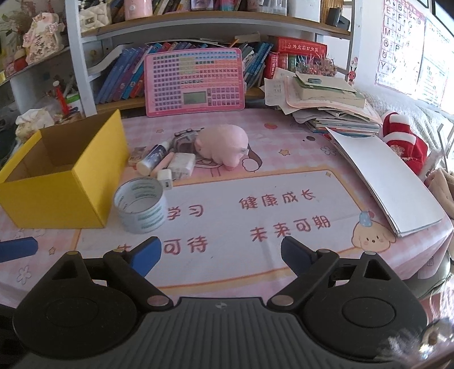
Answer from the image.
Starting at the white tube in the picture, which horizontal direction leads away from the pink plush pig, right or left?
=> left
With a barrier placed midway between the white tube and the pink plush pig, which side of it in the image, right or left, would the arm reach to grab the pink plush pig?
=> right
If this image loads line by line from the top down, which of the pink keyboard toy or the white adapter appears on screen first?
=> the pink keyboard toy
If the pink keyboard toy were put where the white adapter is and the white adapter where the pink keyboard toy is, would the white adapter be moving toward the camera?
=> no
A shout from the camera bounces off each object. Which of the white tube or the pink keyboard toy sends its echo back quicker?
=> the white tube
If a gripper can open just wide enough to grasp the white adapter, can it open wide enough to grasp the pink keyboard toy?
=> no
